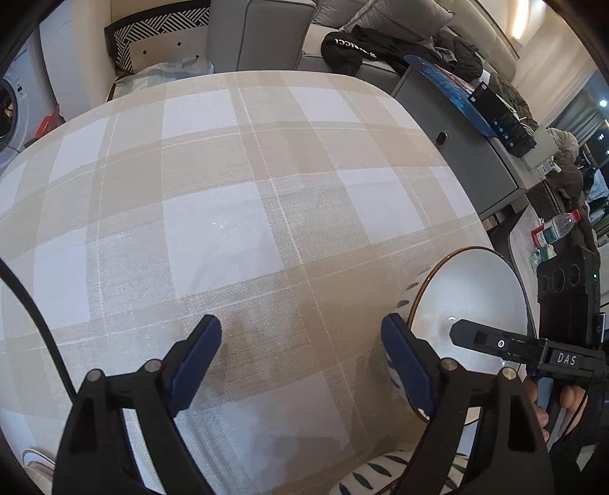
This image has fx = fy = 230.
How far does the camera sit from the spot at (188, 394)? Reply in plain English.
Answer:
Looks like 69 millimetres.
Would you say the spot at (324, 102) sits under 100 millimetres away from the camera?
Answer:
no
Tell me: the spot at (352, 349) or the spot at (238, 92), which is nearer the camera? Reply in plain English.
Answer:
The spot at (352, 349) is nearer.
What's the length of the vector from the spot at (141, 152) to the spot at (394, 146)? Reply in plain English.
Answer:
277 millimetres
